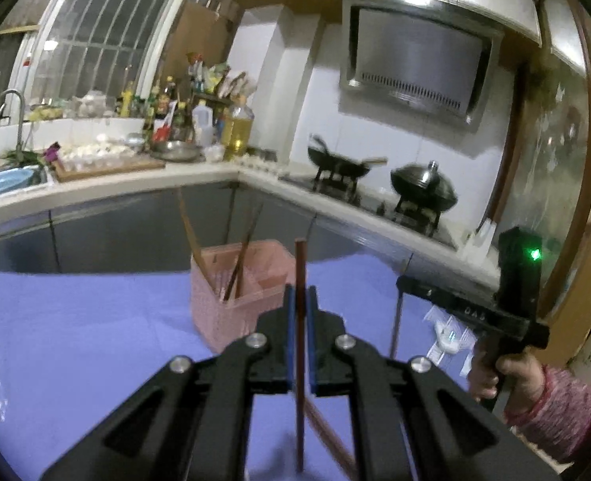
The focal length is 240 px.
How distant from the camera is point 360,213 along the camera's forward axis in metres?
0.817

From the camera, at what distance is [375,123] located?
115.7 cm

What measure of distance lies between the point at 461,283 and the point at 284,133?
1167mm

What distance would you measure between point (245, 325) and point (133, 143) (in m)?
0.804

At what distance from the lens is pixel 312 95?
1.262 metres

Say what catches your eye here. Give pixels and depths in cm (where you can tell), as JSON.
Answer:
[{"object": "pink knitted sleeve", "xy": [563, 412]}, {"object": "dark brown wooden chopstick", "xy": [300, 382]}, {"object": "desk", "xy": [77, 343]}, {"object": "pink perforated plastic utensil basket", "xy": [224, 319], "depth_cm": 27.9}, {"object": "stove", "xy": [416, 220], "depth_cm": 91.2}]

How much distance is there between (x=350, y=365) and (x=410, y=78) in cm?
123.0

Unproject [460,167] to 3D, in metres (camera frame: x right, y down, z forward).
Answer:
(0.857, -0.376, 1.012)

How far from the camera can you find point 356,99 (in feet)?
3.811

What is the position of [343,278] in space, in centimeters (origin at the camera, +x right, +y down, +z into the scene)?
(12.4, 9.8, 62.3)

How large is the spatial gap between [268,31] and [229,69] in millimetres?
332

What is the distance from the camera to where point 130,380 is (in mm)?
213

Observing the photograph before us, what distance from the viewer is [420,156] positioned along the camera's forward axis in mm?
1102

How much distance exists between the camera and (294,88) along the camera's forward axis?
1202mm

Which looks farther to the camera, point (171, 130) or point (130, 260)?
point (171, 130)

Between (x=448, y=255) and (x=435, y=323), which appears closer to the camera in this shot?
(x=435, y=323)

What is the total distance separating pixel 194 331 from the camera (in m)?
0.329

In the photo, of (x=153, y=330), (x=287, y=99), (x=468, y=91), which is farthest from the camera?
(x=287, y=99)
